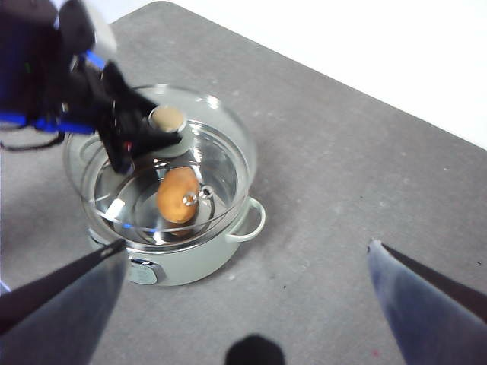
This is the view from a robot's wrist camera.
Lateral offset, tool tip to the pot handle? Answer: right 0.8 cm
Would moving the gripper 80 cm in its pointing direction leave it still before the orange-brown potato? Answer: no
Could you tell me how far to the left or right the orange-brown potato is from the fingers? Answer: left 10.4 cm
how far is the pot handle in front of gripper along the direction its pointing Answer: about 33.8 cm
